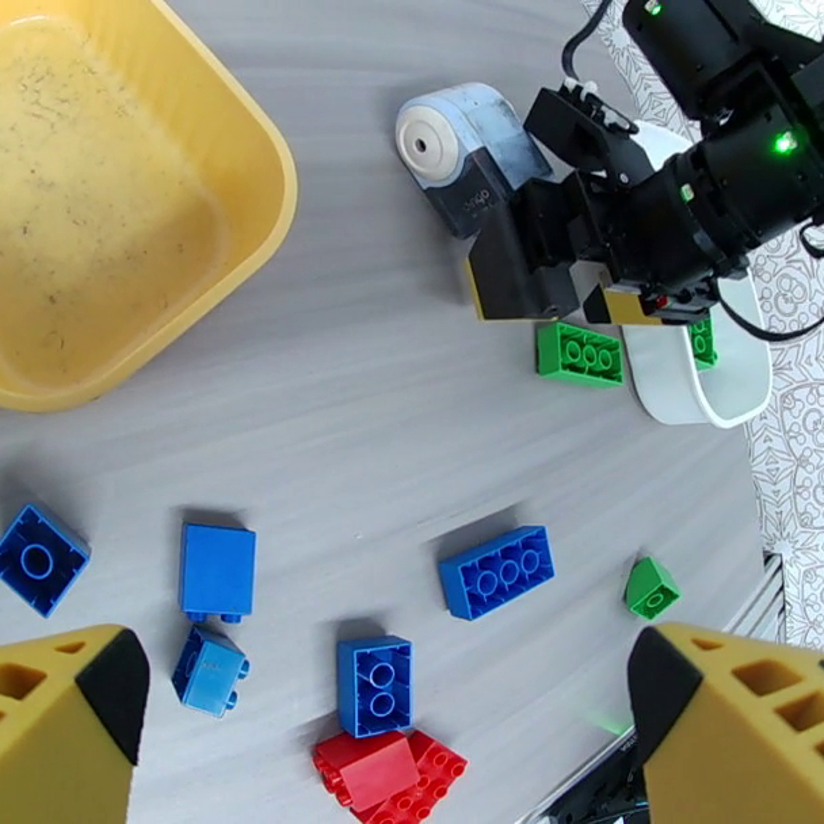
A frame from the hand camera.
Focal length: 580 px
Which way would a fan aimed from the studs-up blue brick located at <374, 686> at the small blue brick located at <209, 670> push the air, left or right as seen by the camera?
left

Suppose the frame were flipped horizontally; would the studs-up blue brick located at <374, 686> then be rightward of the small blue brick located at <209, 670>?
no

To spot the yellow tray located at <68, 202> near the beginning of an edge-to-edge sweep of the photo, should the sweep begin at the right or left edge?
left

Were this image turned on its side clockwise, would the small green brick located at <652, 587> be shown below or above the plain blue brick located at <217, 571>?
below

Two claims: the small green brick located at <652, 587> is to the left of the plain blue brick located at <217, 571>, or the small green brick located at <652, 587> is to the right of the plain blue brick located at <217, 571>, from the camera's view. Which direction appears in the false claim: right or left?
left

